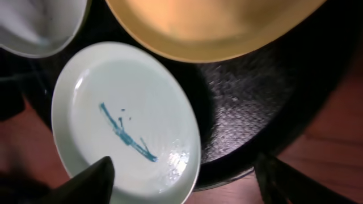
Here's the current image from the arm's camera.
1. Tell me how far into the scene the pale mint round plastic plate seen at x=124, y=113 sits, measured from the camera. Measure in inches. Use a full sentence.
Relative to the camera, the pale mint round plastic plate seen at x=124, y=113 sits at a depth of 7.7 inches.
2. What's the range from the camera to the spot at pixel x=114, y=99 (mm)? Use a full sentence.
The distance from the camera to the spot at pixel x=114, y=99 is 196 millimetres.
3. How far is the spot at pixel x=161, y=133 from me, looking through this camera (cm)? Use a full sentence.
The distance between the lens and the spot at pixel x=161, y=133 is 18.1 centimetres.
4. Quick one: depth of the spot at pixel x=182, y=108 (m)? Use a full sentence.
Looking through the camera, the spot at pixel x=182, y=108 is about 0.160 metres away.
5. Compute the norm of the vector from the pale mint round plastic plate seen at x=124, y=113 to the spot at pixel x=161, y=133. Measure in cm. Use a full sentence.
As the crow flies, the pale mint round plastic plate seen at x=124, y=113 to the spot at pixel x=161, y=133 is 4.7 centimetres.
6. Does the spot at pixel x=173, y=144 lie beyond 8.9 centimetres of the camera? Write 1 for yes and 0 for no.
1
